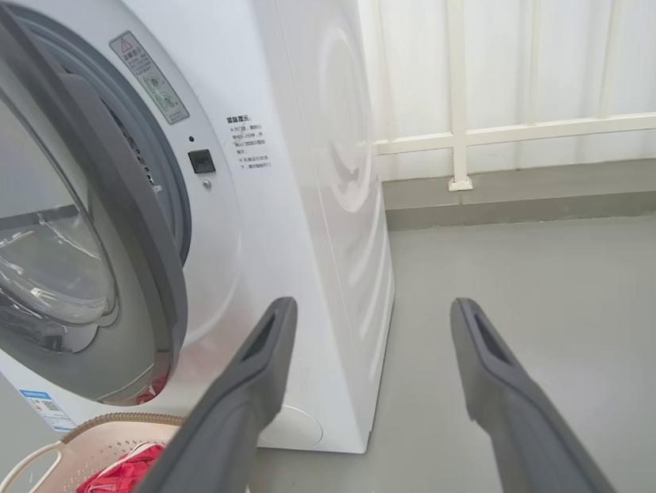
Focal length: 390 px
Question: Work out how far the spot at column 226, row 154 is from the camera's viewpoint. (in millimetres) Digits only.
Answer: 375

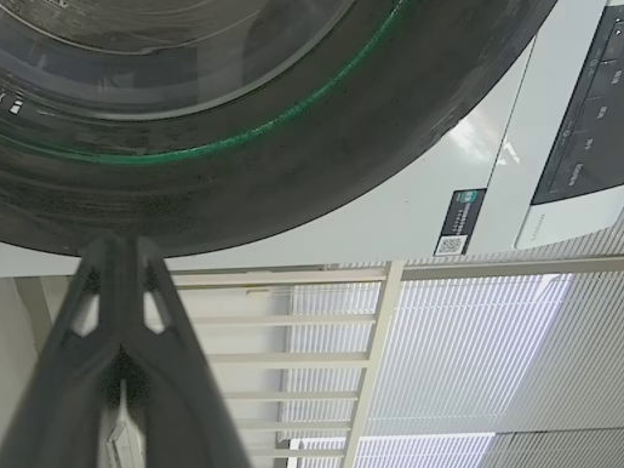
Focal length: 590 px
Question: Work out how far the spot at column 527, row 387 is from the camera's viewpoint. (in millimetres) Digits only.
Answer: 2242

